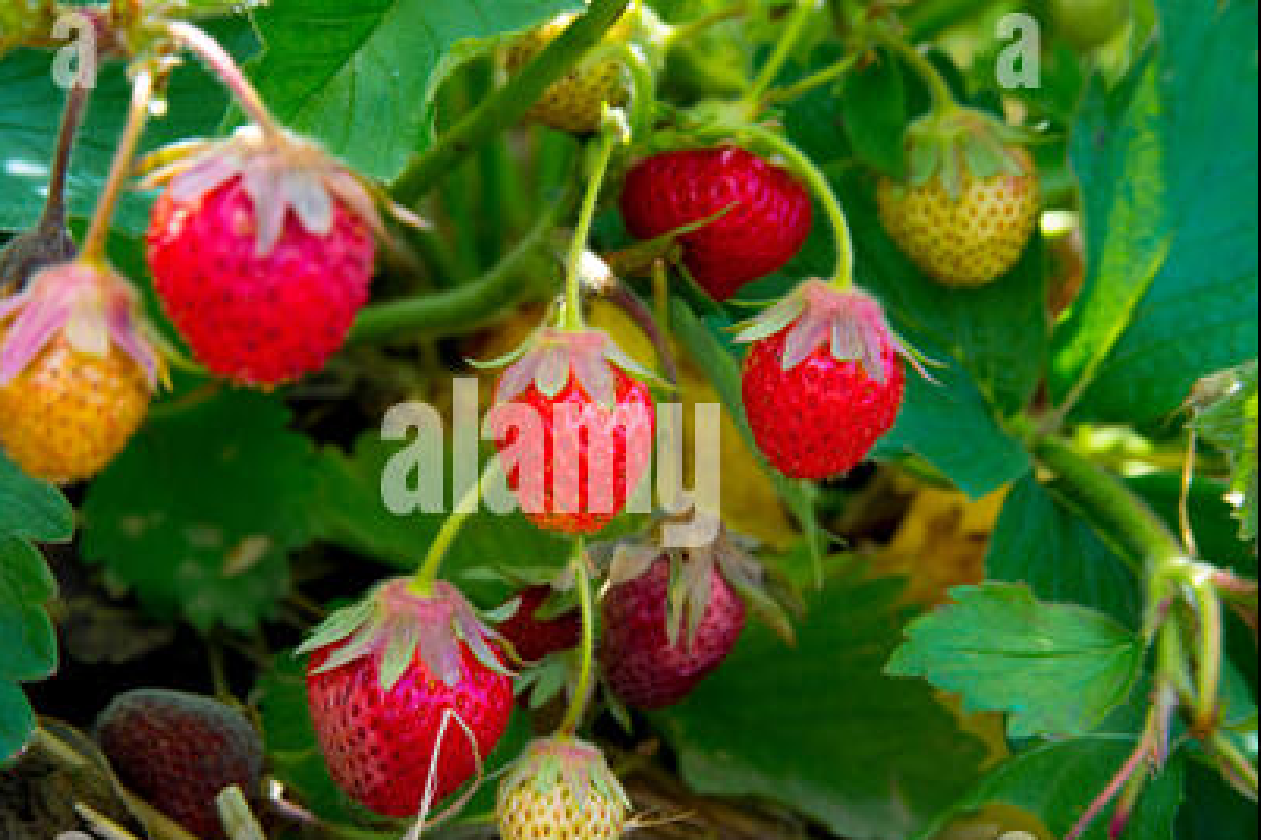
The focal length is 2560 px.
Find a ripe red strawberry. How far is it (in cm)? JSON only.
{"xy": [262, 256], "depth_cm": 32.1}
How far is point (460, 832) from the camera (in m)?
0.49
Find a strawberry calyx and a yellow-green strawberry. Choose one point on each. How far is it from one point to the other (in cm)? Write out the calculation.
Strawberry calyx: pixel (272, 180), depth ≈ 32.2 cm
Yellow-green strawberry: pixel (61, 369), depth ≈ 32.8 cm
Offset in the image plane ≈ 3.6 cm
Depth offset = 32.8 − 32.2 = 0.6 cm
Straight-line distance = √(offset in the image plane² + depth offset²) = √(3.6² + 0.6²) = 3.6 cm
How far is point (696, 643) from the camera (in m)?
0.46
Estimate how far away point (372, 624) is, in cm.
41.0
